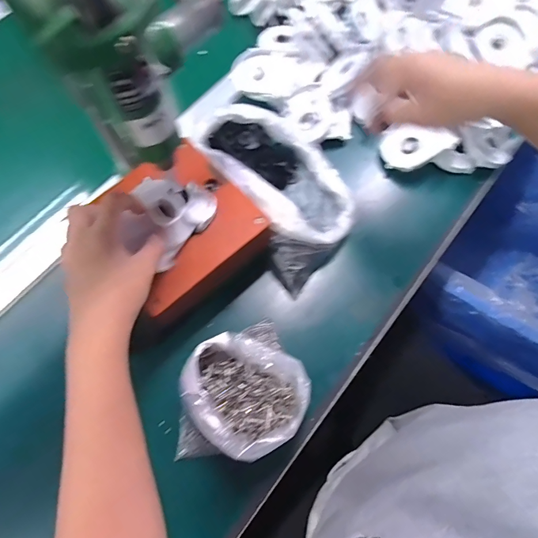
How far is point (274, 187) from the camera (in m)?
0.41
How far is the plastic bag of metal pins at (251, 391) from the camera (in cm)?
34.2
